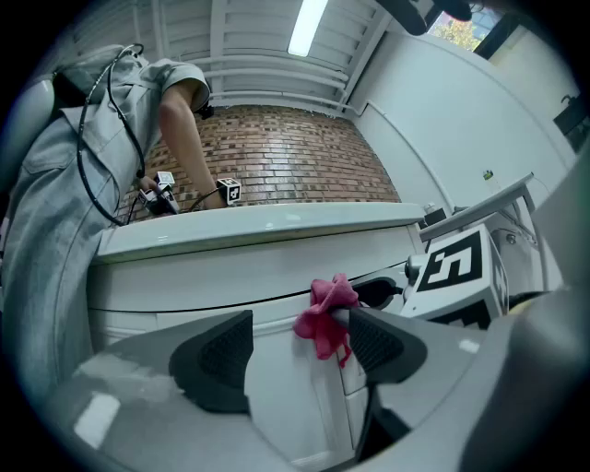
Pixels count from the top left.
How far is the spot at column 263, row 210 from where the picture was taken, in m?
About 0.210 meters.

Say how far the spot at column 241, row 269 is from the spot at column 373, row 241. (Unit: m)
Close to 0.279 meters.

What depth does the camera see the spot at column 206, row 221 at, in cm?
Its depth is about 18.3 centimeters.

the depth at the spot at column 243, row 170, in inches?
It's roughly 32.4 inches from the lens.

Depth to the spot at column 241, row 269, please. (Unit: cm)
Somewhere near 21.3 centimeters.

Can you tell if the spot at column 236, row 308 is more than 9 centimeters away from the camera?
Yes

